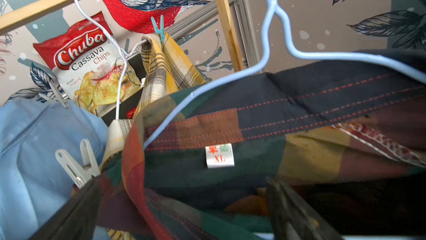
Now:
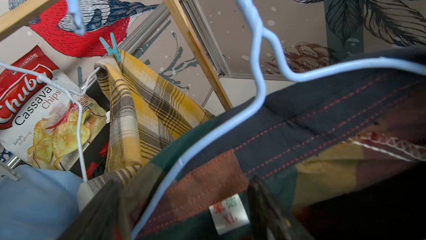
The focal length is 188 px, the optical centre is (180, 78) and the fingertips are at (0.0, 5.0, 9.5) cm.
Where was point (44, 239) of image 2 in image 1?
[76, 154]
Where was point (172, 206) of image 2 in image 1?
[177, 136]
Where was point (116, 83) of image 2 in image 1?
[156, 56]
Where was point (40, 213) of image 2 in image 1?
[76, 136]
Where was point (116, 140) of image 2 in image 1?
[145, 100]
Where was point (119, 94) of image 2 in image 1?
[156, 65]
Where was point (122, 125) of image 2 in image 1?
[153, 89]
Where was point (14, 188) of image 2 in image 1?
[63, 111]
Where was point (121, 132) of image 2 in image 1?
[151, 95]
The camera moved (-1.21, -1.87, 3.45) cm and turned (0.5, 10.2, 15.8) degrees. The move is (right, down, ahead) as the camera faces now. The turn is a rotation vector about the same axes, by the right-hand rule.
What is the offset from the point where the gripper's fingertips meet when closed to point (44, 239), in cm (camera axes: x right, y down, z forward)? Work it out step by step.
Same point in image 1: (76, 154)
Lens distortion: small, but non-square pixels can throw off triangulation
Depth by eye ~ 20.5 cm
Right of the camera ~ -14.8 cm
Down from the camera ~ 16.4 cm
From the fingertips = (right, down, depth) - fingertips = (-14.8, 16.4, 20.5) - (0.0, 5.0, 9.5) = (-14.8, 11.4, 11.0) cm
Is that point where the fingertips would close? no
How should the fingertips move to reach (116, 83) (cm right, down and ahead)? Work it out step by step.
Same point in image 1: (156, 56)
Lens distortion: small, but non-square pixels can throw off triangulation
Depth by eye ~ 28.1 cm
Right of the camera ~ -9.4 cm
Down from the camera ~ 0.6 cm
From the fingertips = (right, down, depth) - fingertips = (-9.4, 0.6, 28.1) - (0.0, 5.0, 9.5) = (-9.4, -4.4, 18.6) cm
Is that point where the fingertips would close? no
